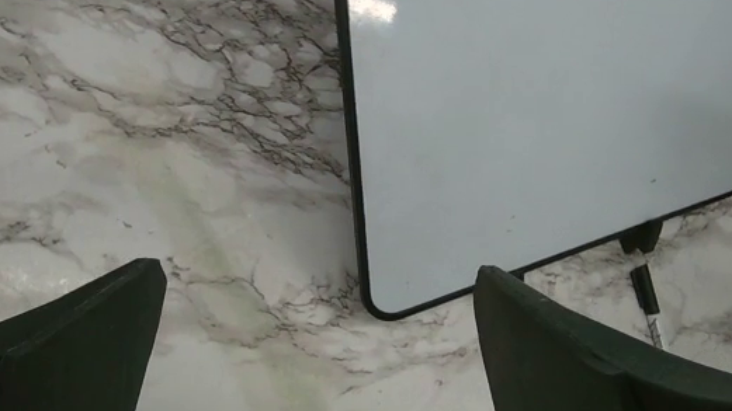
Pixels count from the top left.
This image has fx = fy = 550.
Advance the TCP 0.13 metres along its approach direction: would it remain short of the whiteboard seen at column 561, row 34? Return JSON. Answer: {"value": true}
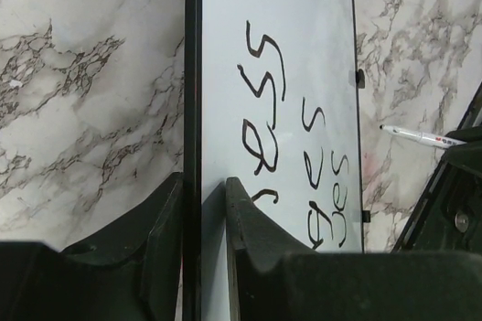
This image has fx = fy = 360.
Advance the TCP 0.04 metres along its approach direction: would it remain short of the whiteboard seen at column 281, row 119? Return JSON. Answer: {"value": true}
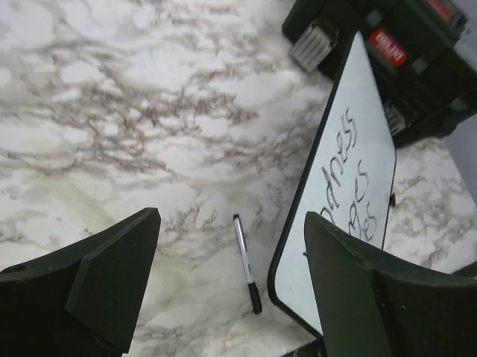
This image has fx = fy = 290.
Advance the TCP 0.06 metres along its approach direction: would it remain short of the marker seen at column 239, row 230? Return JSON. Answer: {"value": true}
